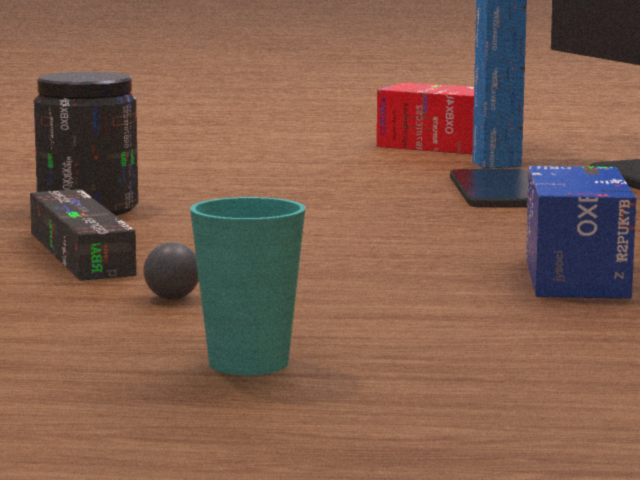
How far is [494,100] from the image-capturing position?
1.67m

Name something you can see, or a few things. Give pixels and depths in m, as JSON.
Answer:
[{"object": "box", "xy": [83, 234], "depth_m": 1.189}]

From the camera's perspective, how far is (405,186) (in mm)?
1578

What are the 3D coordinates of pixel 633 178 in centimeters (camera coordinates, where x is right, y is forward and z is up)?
(30.1, 157.1, 5.9)

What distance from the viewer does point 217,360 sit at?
0.97m

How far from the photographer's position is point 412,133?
5.886ft

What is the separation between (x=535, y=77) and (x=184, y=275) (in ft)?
4.78

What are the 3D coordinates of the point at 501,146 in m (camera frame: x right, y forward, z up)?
(0.186, 1.679, 0.096)

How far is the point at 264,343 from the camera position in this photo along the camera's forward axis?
961 mm

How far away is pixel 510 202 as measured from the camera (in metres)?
1.47

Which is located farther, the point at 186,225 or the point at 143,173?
the point at 143,173

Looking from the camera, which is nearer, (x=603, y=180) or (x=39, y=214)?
(x=603, y=180)

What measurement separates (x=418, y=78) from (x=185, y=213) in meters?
1.08

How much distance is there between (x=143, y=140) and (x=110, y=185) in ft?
1.46

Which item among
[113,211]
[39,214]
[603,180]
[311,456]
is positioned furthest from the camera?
[113,211]

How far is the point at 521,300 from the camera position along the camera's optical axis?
114.3 centimetres

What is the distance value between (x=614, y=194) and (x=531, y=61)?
5.273 feet

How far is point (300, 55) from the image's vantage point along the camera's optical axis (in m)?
2.80
